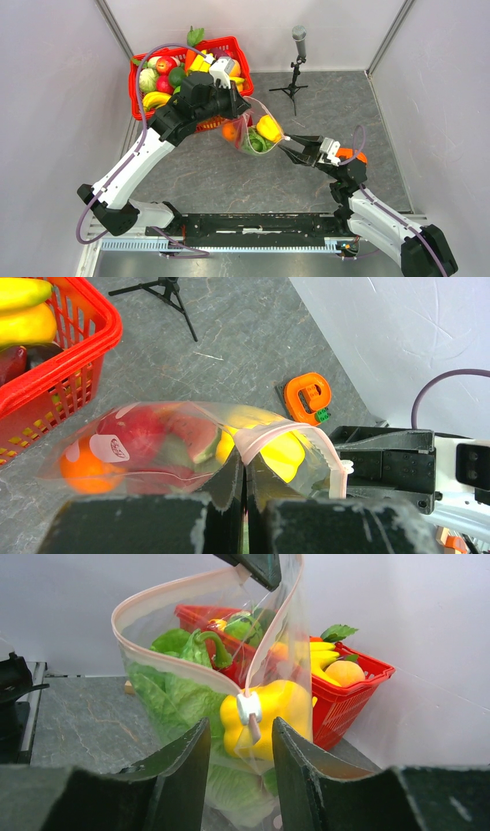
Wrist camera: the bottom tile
Please estimate the fingertips' distance from the white slider near (250, 708). Answer: About 25 mm.
